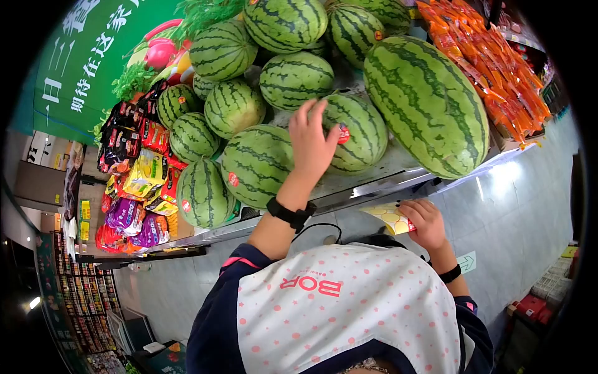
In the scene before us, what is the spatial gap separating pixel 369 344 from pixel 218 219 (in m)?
0.482

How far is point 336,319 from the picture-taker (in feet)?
0.562

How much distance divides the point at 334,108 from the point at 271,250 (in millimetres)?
292

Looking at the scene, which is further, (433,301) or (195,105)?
(195,105)

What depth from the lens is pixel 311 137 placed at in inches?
11.87

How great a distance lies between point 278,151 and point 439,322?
1.314 ft

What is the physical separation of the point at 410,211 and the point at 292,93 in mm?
385

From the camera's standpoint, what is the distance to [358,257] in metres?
0.253

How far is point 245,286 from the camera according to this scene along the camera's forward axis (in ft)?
0.661

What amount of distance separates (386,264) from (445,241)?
17.8 cm

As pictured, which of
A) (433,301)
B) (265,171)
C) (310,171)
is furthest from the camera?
(265,171)

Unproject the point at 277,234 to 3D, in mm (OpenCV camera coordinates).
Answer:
(-28, 61, 323)

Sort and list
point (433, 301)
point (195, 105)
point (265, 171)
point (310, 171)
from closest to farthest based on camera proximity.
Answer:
point (433, 301) < point (310, 171) < point (265, 171) < point (195, 105)

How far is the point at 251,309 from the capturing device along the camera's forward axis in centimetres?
18.6

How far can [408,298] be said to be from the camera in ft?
0.588

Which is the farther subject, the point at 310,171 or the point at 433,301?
the point at 310,171

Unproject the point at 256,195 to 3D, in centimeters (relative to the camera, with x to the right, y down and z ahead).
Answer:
(-7.9, -0.6, 40.9)

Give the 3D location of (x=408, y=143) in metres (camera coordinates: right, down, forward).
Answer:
(0.225, -0.107, 0.317)

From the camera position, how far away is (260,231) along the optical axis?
325mm

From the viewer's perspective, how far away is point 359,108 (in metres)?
0.331

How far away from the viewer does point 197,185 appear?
0.463 m

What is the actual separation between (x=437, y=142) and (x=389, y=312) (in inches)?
10.70
